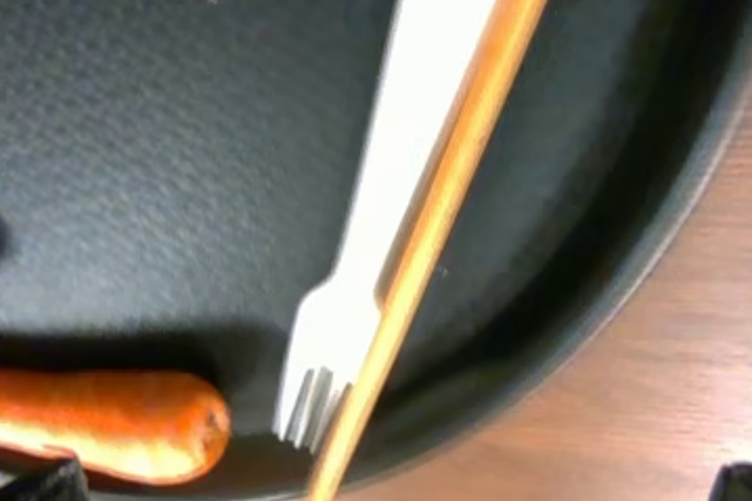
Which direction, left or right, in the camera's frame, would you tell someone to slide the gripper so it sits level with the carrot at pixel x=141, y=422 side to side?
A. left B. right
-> A
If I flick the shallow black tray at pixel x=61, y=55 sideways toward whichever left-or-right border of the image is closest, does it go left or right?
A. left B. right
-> A
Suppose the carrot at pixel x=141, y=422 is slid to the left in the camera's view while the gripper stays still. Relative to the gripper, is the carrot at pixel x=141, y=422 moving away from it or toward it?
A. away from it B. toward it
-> A
